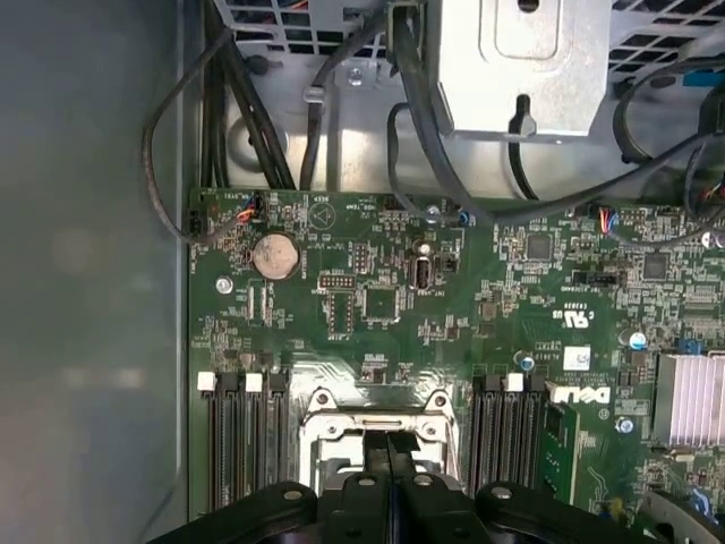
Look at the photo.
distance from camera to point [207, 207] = 20.4 centimeters
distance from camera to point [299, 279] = 20.9 centimeters
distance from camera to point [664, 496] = 19.1 centimeters
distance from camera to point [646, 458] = 22.3 centimeters
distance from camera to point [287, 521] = 9.7 centimeters
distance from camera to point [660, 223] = 21.4 centimeters
